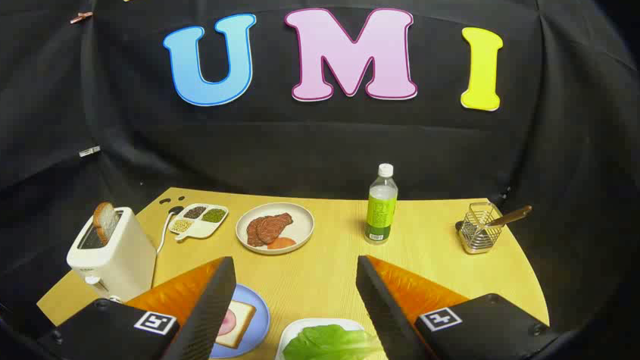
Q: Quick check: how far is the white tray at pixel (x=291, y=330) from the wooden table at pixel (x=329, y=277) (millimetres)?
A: roughly 156 millimetres
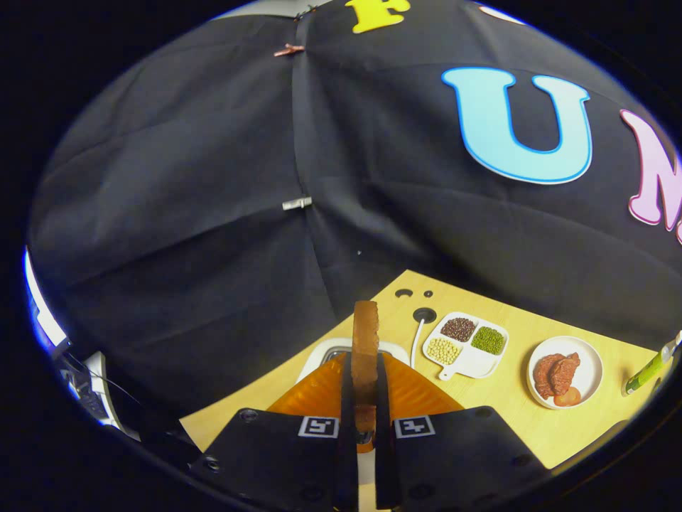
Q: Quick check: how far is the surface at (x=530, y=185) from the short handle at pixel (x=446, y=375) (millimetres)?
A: roughly 471 millimetres
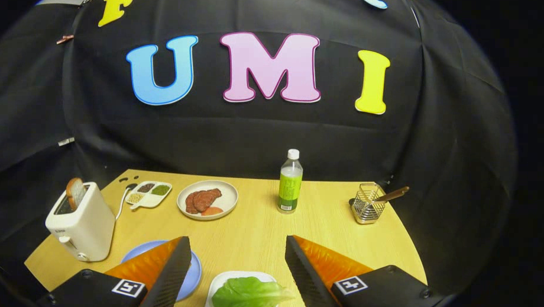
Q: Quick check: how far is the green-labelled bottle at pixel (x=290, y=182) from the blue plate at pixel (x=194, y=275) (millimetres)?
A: roughly 357 millimetres
